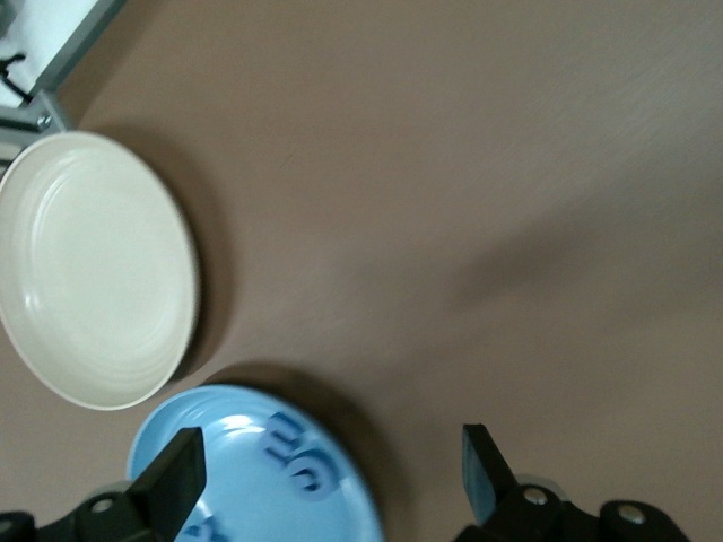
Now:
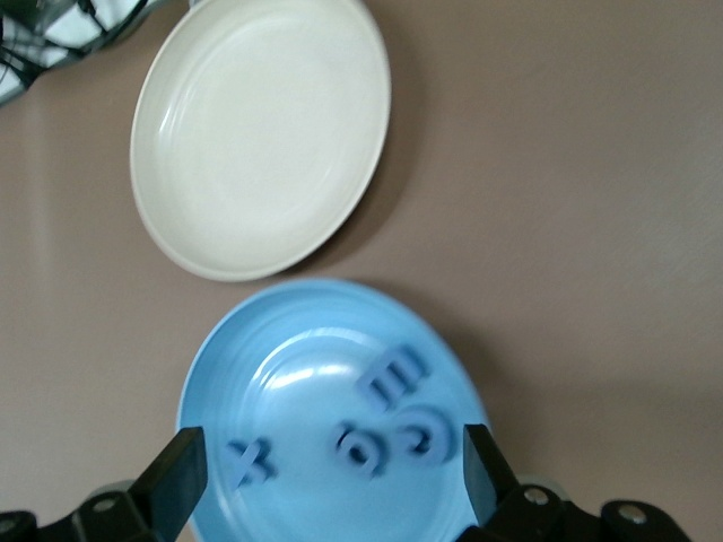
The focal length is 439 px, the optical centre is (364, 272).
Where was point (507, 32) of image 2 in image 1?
[258, 128]
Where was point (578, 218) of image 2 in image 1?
[365, 269]
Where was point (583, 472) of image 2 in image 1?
[441, 464]
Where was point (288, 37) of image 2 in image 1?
[93, 181]
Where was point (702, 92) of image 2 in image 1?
[412, 141]
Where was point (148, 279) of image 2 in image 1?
[74, 417]
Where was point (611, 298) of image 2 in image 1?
[411, 326]
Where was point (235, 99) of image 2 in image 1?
[75, 246]
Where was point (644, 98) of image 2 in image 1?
[375, 158]
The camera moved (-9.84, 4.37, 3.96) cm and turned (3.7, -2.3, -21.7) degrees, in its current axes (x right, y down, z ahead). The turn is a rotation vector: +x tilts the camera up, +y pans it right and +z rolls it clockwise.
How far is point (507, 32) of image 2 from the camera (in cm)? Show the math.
Same point in image 1: (258, 128)
Lens distortion: small
With the camera's turn undone = (258, 128) rotated by (-3.7, 2.3, 21.7) degrees = (332, 134)
Shift in x = 332 - 507 = -175 px
Pixels from centre = 332 - 364 = -32 px
Depth = (focal length × move right - pixels from centre × move ahead) / shift = (439 × (-9.84) - (-32) × 3.96) / (-175) = (-4319.76 - (-126.72)) / (-175) = -4193.04 / (-175) = 24.0 cm
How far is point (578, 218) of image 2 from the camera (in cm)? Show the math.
Same point in image 1: (365, 269)
Lens distortion: small
With the camera's turn undone = (365, 269) rotated by (-3.7, 2.3, 21.7) degrees = (378, 301)
Shift in x = 378 - 578 = -200 px
Pixels from centre = 378 - 364 = 14 px
Depth = (focal length × move right - pixels from centre × move ahead) / shift = (439 × (-9.84) - 14 × 3.96) / (-200) = (-4319.76 - 55.44) / (-200) = -4375.2 / (-200) = 21.9 cm
